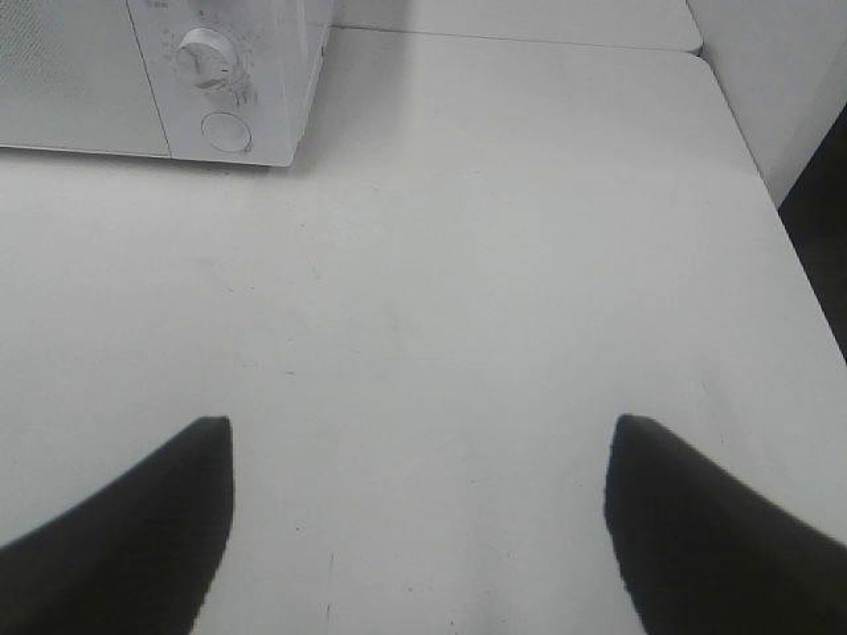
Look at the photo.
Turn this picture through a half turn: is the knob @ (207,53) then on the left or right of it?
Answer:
Right.
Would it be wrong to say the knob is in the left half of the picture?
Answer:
No.
